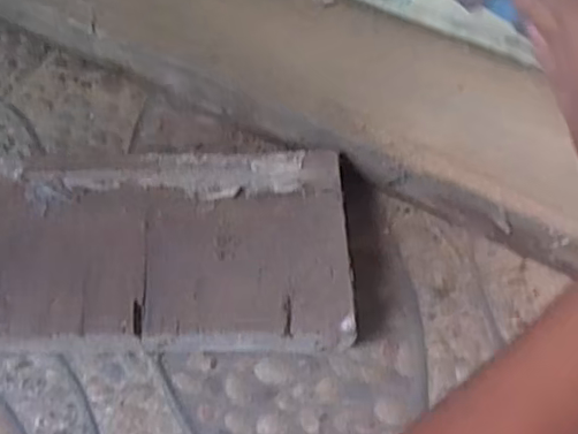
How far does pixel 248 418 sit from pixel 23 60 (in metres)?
0.284

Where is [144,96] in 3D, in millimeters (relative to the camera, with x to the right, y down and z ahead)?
(-96, -80, 433)

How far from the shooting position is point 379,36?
41.0 centimetres

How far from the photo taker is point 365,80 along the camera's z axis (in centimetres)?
39.4

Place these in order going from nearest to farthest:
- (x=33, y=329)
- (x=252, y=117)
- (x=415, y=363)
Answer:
(x=33, y=329) → (x=415, y=363) → (x=252, y=117)

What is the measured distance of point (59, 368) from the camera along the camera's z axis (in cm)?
34.9

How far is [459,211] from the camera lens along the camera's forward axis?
390mm

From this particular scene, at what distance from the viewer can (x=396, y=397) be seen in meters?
0.355

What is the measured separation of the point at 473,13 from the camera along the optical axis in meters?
0.386

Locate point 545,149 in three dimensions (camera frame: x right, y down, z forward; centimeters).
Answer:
(13.5, -3.7, 36.7)

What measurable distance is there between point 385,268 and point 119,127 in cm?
18.8

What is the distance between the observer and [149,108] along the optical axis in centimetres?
43.1

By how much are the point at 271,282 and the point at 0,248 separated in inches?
5.75

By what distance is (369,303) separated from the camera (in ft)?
1.240

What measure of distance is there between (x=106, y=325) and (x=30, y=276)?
50mm

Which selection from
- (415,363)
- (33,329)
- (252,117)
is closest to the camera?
(33,329)

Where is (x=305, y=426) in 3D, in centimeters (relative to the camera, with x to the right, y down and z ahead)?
(0.8, 10.4, 34.5)

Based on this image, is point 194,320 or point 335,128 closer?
point 194,320

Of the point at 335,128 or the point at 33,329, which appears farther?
the point at 335,128

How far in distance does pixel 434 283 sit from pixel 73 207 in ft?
0.673

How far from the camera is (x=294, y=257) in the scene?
35.1cm

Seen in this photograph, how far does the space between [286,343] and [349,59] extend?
0.173m

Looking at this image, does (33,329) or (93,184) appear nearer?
(33,329)
